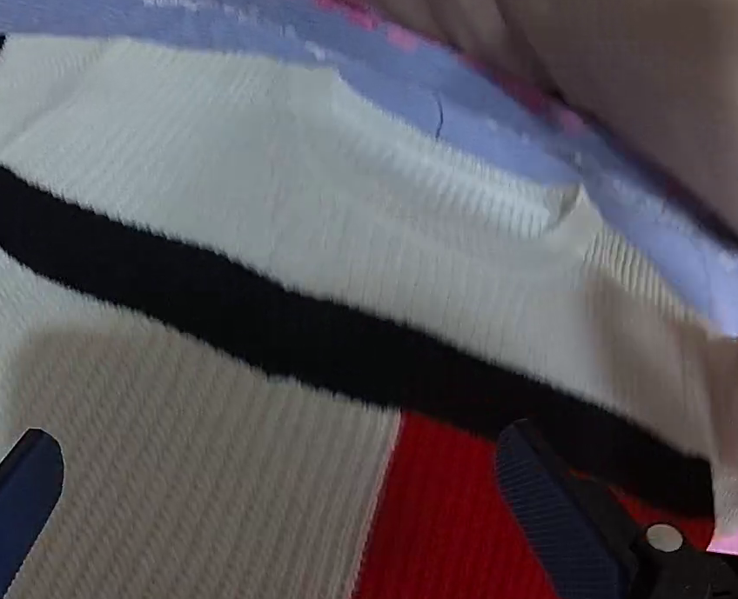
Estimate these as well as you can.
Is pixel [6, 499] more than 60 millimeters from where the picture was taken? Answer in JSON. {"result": true}
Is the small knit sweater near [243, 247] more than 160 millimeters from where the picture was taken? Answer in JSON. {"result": true}
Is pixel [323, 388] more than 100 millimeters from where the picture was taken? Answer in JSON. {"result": true}
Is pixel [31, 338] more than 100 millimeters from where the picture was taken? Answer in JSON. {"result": true}
